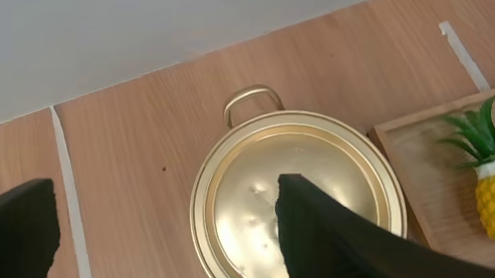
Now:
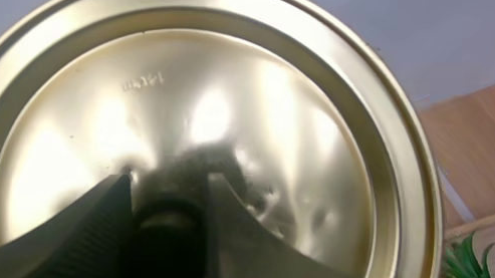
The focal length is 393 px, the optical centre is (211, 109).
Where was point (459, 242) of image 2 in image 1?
[474, 109]
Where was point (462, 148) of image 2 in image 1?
[484, 14]
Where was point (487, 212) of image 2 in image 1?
out of view
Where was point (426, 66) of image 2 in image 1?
out of view
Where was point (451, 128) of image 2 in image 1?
out of view
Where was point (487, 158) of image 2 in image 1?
out of view
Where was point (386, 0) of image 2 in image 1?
out of view
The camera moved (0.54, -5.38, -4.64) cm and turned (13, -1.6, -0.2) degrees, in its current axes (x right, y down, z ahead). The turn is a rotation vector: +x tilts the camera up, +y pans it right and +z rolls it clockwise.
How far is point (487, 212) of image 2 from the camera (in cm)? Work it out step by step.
In image 1: out of view, so can't triangulate
Depth by eye ≈ 43.3 cm
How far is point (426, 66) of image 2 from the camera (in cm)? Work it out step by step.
In image 1: out of view, so can't triangulate
Depth by eye ≈ 43.7 cm
